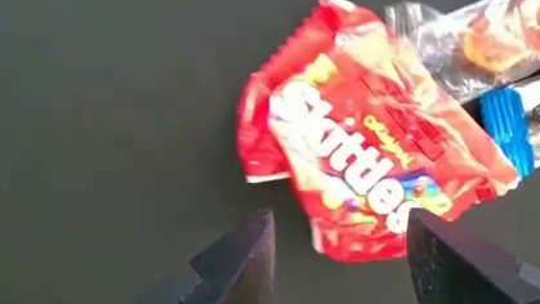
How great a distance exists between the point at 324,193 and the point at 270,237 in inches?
1.61

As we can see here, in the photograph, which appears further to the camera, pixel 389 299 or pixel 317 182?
pixel 389 299

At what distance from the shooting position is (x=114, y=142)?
0.477ft

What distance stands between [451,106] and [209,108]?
0.259ft

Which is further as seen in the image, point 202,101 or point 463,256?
point 202,101

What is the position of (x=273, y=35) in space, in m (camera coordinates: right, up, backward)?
(0.002, 0.039, -0.139)

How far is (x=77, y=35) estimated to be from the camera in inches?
5.52

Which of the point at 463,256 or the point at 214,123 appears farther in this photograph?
the point at 214,123

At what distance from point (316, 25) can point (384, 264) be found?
0.290ft

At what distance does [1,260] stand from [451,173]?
155 millimetres

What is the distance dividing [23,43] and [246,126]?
77mm

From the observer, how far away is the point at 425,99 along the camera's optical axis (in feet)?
0.412

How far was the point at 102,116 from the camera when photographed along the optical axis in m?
0.144

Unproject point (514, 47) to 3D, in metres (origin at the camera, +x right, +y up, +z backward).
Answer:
(0.081, 0.035, -0.130)

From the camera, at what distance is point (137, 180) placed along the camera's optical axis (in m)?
0.147

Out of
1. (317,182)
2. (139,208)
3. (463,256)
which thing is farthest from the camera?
(139,208)

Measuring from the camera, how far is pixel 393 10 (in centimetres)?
13.6

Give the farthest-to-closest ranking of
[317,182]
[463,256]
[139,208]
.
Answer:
[139,208]
[317,182]
[463,256]

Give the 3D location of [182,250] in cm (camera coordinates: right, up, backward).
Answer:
(-3.1, -3.5, -15.1)

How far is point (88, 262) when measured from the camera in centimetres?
15.2

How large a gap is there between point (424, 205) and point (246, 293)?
0.240ft

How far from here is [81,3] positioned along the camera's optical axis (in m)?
0.139

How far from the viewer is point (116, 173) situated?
0.483ft
